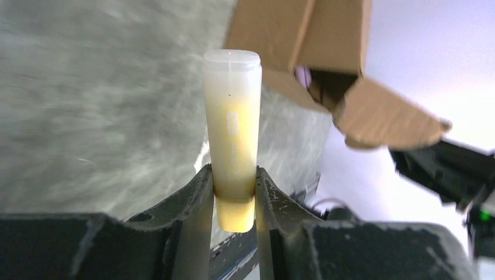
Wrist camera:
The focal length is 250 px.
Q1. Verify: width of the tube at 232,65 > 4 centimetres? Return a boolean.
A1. false

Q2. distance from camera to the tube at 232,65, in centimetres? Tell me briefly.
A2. The tube at 232,65 sits 9 centimetres from the camera.

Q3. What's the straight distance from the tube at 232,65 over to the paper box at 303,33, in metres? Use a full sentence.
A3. In the real scene, the tube at 232,65 and the paper box at 303,33 are separated by 0.11 metres, point to point.

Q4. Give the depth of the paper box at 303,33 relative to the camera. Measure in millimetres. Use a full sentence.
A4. Looking through the camera, the paper box at 303,33 is about 182 millimetres away.

